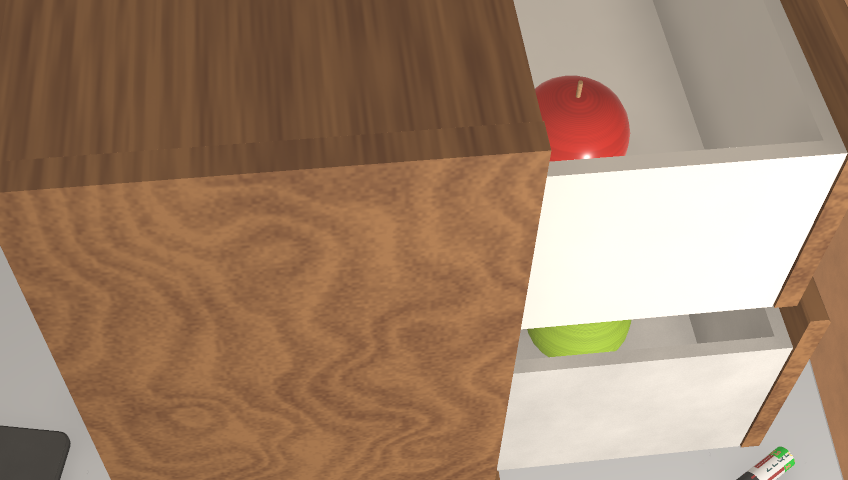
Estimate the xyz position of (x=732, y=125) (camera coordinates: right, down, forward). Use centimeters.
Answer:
(16.1, -6.0, 59.5)

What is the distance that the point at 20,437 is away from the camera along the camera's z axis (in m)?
0.898

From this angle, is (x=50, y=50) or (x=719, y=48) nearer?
(x=50, y=50)

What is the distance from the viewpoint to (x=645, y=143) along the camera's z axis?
25.29 inches

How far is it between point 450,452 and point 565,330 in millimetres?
125

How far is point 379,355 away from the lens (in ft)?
1.732

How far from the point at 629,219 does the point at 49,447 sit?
57.3cm

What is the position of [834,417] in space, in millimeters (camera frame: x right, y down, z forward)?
(490, 212, 1358)

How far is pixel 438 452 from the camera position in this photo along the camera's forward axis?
2.028ft

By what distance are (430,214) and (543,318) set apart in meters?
0.141

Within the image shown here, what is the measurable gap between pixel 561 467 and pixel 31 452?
0.417 m

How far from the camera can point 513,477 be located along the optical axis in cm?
89.5

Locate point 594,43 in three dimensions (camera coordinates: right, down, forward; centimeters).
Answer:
(10.3, -11.9, 68.9)

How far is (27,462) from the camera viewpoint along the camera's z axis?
885 millimetres

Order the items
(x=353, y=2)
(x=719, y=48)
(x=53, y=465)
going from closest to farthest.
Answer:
1. (x=353, y=2)
2. (x=719, y=48)
3. (x=53, y=465)

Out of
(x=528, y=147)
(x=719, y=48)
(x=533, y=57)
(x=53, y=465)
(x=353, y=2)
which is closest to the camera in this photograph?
(x=528, y=147)

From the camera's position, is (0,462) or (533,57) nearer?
(533,57)

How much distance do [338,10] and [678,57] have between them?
0.913 feet

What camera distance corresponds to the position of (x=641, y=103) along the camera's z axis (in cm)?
66.1

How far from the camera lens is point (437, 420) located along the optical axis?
1.928 ft

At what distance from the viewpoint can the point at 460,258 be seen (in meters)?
0.472

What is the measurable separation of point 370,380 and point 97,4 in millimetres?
212
